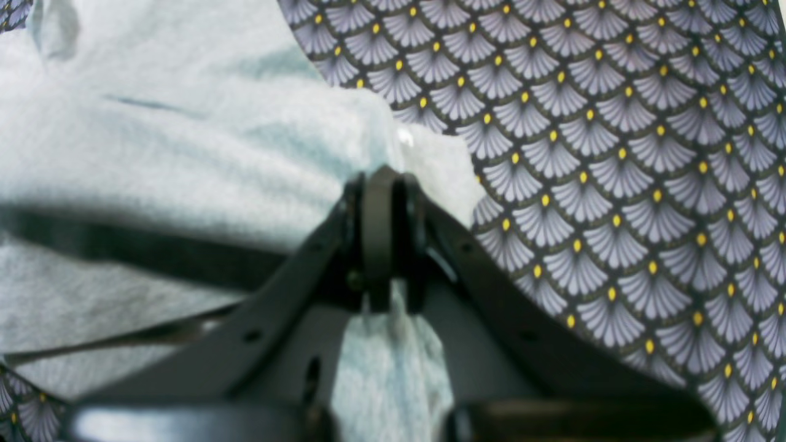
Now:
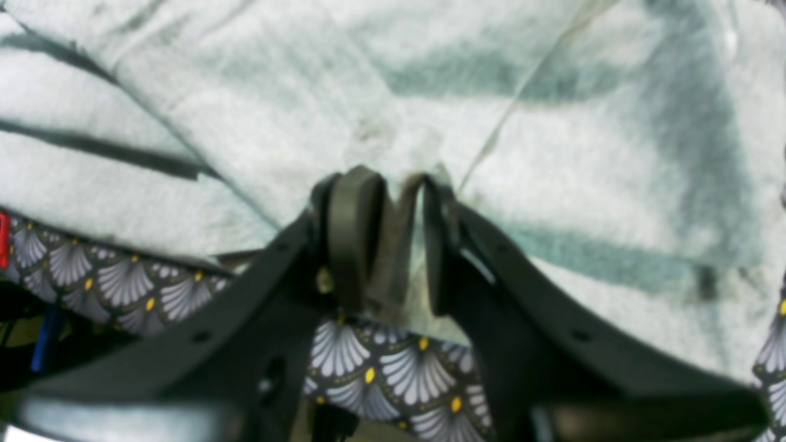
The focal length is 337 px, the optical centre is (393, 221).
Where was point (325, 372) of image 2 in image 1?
out of view
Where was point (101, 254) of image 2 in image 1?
out of view
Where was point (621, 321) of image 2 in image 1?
[343, 404]
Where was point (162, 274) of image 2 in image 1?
out of view
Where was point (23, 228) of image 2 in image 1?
out of view
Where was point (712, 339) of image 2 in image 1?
[408, 415]
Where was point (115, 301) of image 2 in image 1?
out of view
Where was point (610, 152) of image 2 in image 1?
hidden
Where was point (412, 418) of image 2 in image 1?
out of view
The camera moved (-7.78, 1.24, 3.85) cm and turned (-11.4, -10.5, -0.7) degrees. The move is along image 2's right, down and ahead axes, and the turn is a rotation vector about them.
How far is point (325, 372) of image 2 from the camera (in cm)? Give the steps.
In image 1: out of view, so can't triangulate
Depth: about 14.6 cm
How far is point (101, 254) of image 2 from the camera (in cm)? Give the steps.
In image 1: out of view, so can't triangulate
Depth: about 16.9 cm
